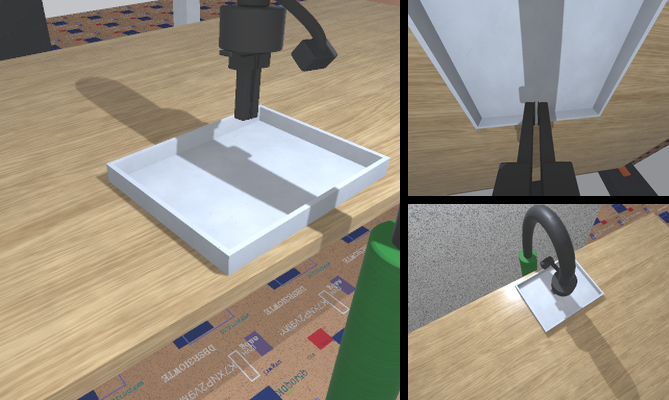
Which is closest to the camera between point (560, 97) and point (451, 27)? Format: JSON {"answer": "point (451, 27)"}
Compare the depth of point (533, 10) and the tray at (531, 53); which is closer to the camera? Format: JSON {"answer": "point (533, 10)"}
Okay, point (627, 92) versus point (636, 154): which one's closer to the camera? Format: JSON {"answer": "point (627, 92)"}
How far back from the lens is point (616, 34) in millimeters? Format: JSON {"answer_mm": 155}
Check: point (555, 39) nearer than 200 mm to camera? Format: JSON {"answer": true}
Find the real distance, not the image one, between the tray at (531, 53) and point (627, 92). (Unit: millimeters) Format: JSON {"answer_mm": 274}
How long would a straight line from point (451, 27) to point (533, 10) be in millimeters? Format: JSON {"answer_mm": 115}
